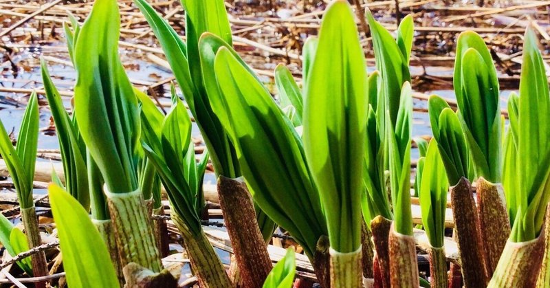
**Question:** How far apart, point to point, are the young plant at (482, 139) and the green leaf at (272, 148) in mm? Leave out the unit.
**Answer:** 122

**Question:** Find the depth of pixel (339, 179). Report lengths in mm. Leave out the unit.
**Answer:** 442

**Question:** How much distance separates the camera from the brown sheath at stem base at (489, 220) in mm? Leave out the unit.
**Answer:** 540

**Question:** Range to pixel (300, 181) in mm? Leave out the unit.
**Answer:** 494

